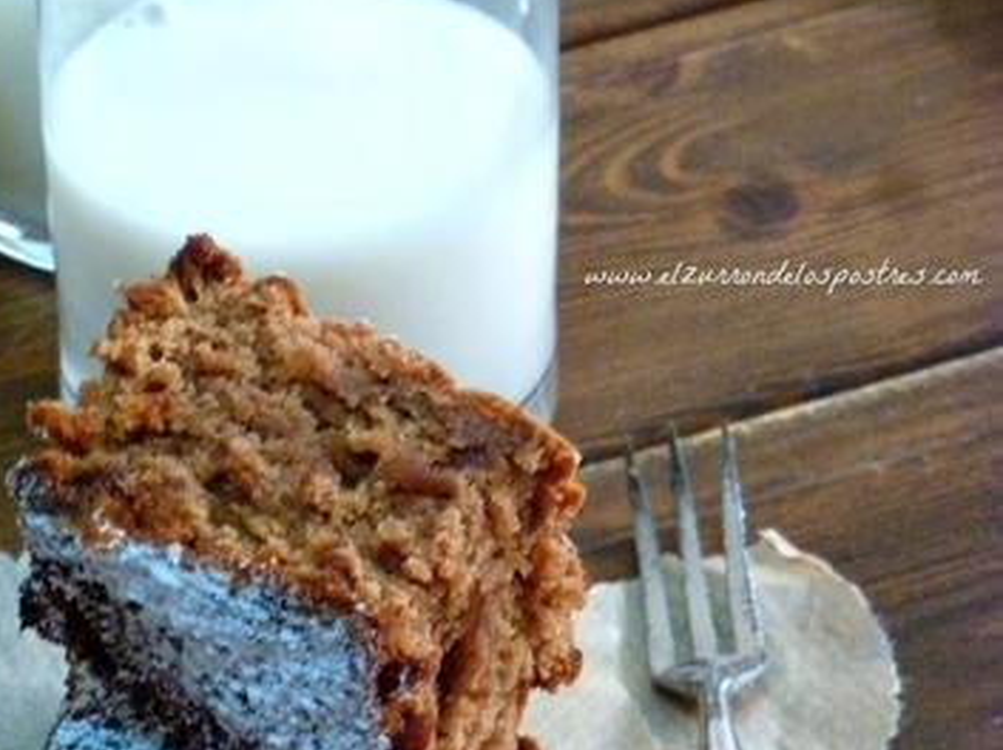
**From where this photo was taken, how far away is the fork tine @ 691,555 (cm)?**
~73.5 cm

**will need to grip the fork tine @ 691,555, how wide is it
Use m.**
~0.003 m

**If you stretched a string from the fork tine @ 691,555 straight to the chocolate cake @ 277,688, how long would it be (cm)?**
~12.6 cm

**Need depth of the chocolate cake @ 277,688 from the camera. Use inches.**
~24.7 in

